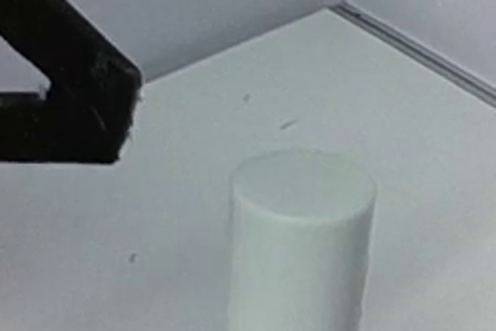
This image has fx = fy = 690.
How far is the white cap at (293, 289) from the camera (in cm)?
7.5
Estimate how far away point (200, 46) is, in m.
0.815
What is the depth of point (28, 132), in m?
0.116
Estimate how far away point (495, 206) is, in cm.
60.0
